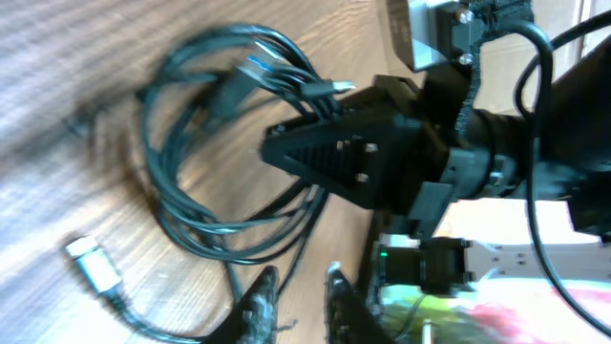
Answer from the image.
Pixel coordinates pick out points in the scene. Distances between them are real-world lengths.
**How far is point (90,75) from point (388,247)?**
Approximately 48.1 cm

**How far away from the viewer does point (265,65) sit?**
Approximately 15.6 cm

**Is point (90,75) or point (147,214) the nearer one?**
Point (90,75)

